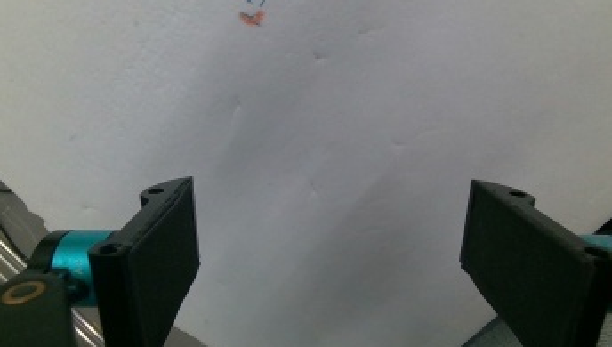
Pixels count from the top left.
what is distance of the point at <392, 27> to the camera
14.0 cm
What's the range from the camera to the point at <301, 310>?
16.3 cm
What's the distance from my viewpoint to the point at <173, 239>?
8.7 cm
Report the point-to-point distance between the point at <48, 22> and the point at <486, 257>.
18.3 cm
